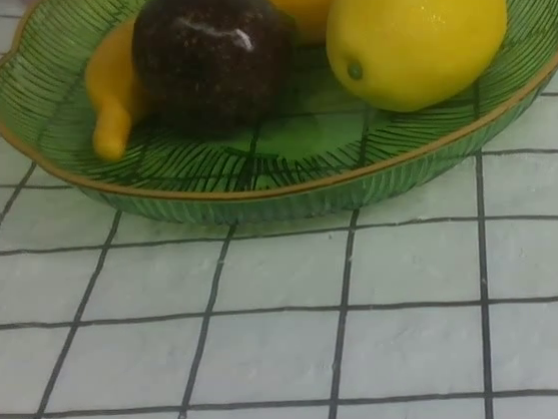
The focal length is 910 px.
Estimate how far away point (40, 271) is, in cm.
34.1
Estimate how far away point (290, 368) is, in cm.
28.9
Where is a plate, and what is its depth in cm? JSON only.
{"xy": [337, 155], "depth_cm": 36.7}
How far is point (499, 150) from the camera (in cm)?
35.8
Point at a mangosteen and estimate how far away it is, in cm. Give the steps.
Position in the image: (211, 50)
Endpoints: (132, 43), (290, 68)
Apparent size = √((290 - 132)² + (68 - 43)²) = 160 px
Real size ≈ 6.2 cm
Distance from the camera = focal length × real size / apparent size = 910 × 6.2 / 160 = 35.3 cm
